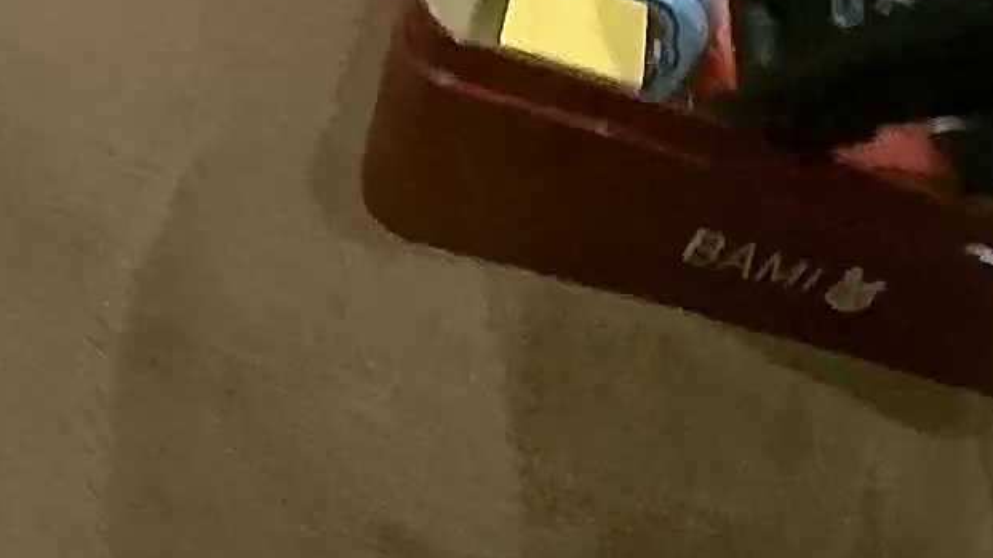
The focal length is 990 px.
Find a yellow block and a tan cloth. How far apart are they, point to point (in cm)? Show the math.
Yellow block: pixel (589, 31), depth ≈ 18.8 cm
Tan cloth: pixel (3, 304), depth ≈ 18.3 cm
Difference in the image plane ≈ 13.1 cm
Depth difference = 18.8 − 18.3 = 0.5 cm
Straight-line distance = √(difference in the image plane² + depth difference²) = √(13.1² + 0.5²) = 13.1 cm
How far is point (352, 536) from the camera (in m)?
0.18
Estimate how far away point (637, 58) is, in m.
0.19
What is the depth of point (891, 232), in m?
0.17
